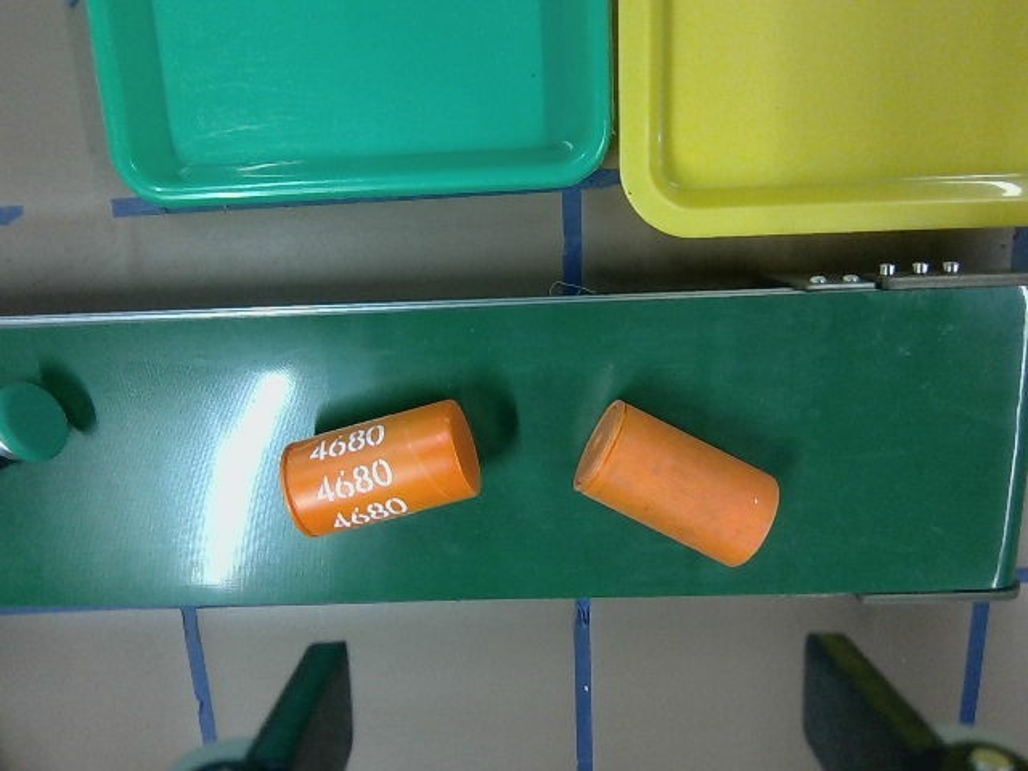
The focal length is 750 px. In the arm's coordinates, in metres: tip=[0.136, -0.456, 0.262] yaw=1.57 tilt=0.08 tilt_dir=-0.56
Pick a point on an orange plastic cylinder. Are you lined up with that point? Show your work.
Orange plastic cylinder: pixel (662, 477)
Spot straight below the gripper: (560, 431)
Error right in the image ≈ 0.043 m
Error up in the image ≈ -0.013 m
Image right, in the arm's axes = (cos(yaw), sin(yaw)) = (cos(1.57), sin(1.57)) = (0.001, 1.000)
Image up, in the arm's axes = (-sin(yaw), cos(yaw)) = (-1.000, 0.001)
Move = error right × image right + error up × image up = 0.043 × (0.001, 1.000) + (-0.013) × (-1.000, 0.001) = (0.013, 0.043) m
Target = tip + move = (0.136, -0.456) + (0.013, 0.043) = (0.149, -0.413) m
Length of the move = √(0.013² + 0.043²) = 0.045 m
Lined up (within 0.02 m)? 0.045 ≥ 0.02, so no
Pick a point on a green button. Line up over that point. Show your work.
Green button: pixel (34, 421)
Spot straight below the gripper: (560, 431)
Error right in the image ≈ -0.245 m
Error up in the image ≈ 0.013 m
Image right, in the arm's axes = (cos(yaw), sin(yaw)) = (cos(1.57), sin(1.57)) = (0.001, 1.000)
Image up, in the arm's axes = (-sin(yaw), cos(yaw)) = (-1.000, 0.001)
Move = error right × image right + error up × image up = -0.245 × (0.001, 1.000) + 0.013 × (-1.000, 0.001) = (-0.013, -0.245) m
Target = tip + move = (0.136, -0.456) + (-0.013, -0.245) = (0.123, -0.701) m
Length of the move = √((-0.013)² + (-0.245)²) = 0.245 m
Lined up to begin with (within 0.02 m)? 0.245 ≥ 0.02, so no
